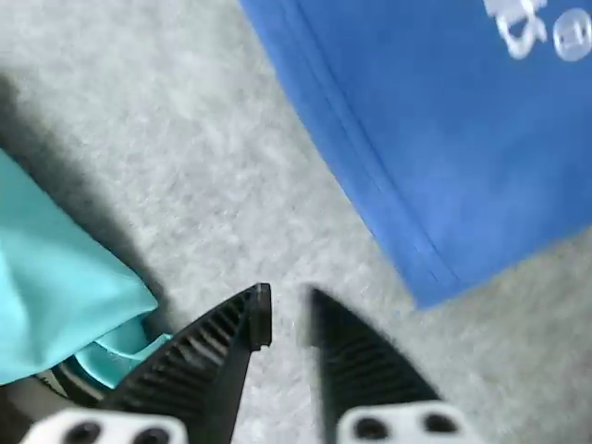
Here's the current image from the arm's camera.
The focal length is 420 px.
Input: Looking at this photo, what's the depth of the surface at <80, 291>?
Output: About 0.185 m
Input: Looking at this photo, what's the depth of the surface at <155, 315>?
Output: About 0.213 m
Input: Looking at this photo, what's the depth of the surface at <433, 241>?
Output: About 0.183 m
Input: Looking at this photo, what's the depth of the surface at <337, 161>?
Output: About 0.180 m
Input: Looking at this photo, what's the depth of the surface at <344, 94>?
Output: About 0.172 m
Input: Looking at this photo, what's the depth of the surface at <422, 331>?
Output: About 0.197 m
